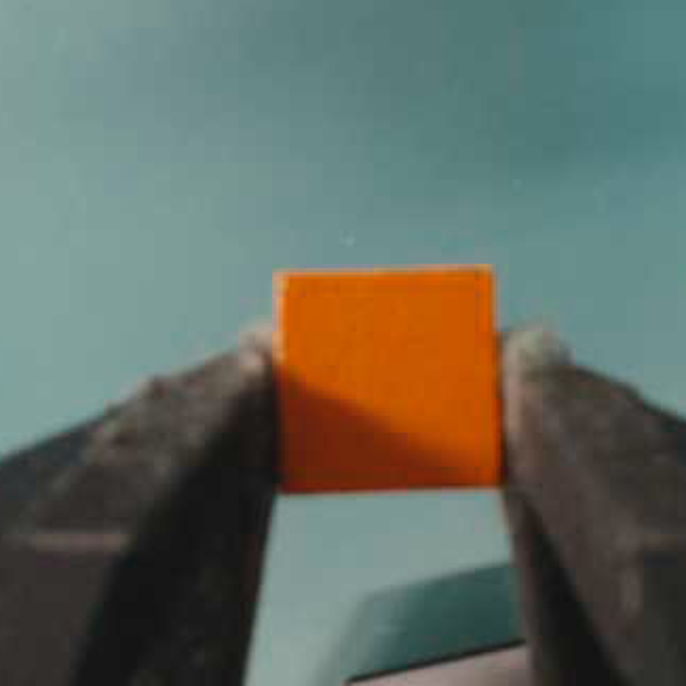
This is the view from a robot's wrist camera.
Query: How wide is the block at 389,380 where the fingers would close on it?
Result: 0.023 meters
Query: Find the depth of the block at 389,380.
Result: 0.146 meters
